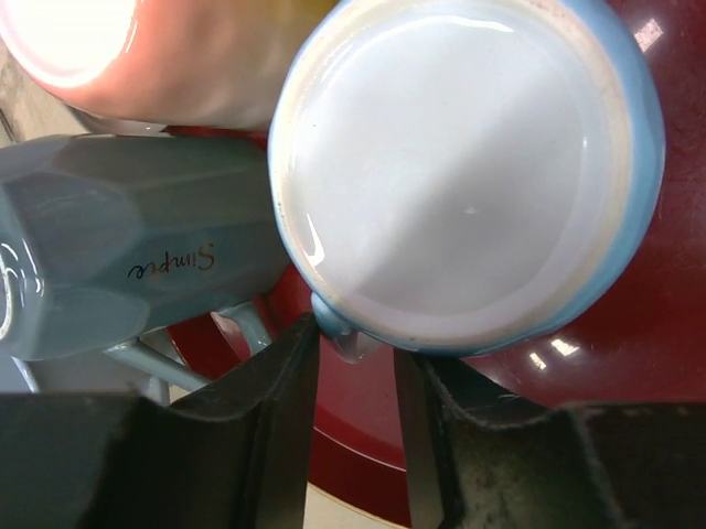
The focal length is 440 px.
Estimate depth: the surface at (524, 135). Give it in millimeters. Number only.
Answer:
82
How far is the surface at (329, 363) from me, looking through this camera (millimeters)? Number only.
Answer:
219
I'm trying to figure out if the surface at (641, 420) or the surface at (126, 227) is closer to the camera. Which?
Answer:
surface at (641, 420)
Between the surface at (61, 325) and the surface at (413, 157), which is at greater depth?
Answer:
surface at (61, 325)
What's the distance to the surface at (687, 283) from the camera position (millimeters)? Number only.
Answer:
144
